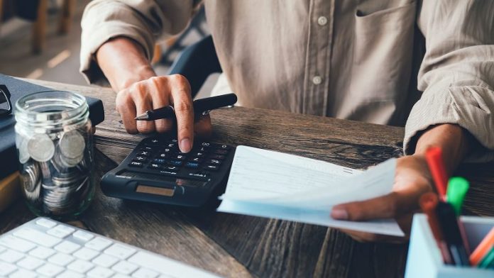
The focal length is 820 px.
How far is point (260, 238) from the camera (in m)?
0.847
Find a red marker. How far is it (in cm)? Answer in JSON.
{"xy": [434, 223], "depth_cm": 66.1}
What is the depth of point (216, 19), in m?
1.392
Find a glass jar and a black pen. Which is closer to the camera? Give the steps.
Glass jar: at (55, 153), depth ≈ 84.0 cm
Black pen: at (196, 104), depth ≈ 105.5 cm
Compare the depths: 84.0 < 105.5
Answer: glass jar
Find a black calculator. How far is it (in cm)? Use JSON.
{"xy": [170, 173], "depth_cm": 90.9}
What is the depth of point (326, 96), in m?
1.365
